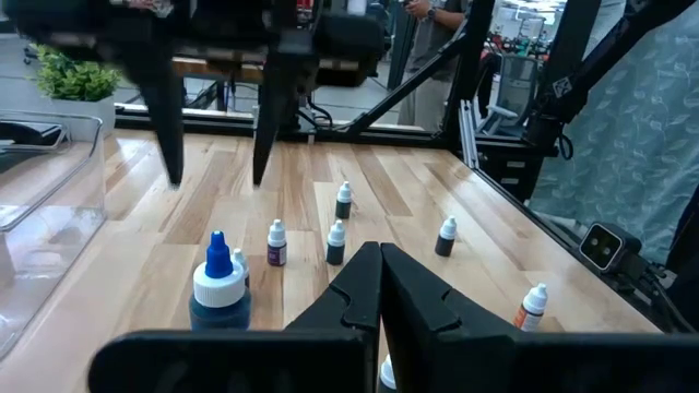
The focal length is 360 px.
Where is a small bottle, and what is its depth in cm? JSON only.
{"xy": [277, 235], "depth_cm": 35.0}
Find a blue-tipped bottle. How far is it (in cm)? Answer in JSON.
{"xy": [222, 299], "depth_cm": 19.3}
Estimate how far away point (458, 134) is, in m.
0.767
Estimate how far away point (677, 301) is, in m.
0.362
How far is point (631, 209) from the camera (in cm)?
165.4
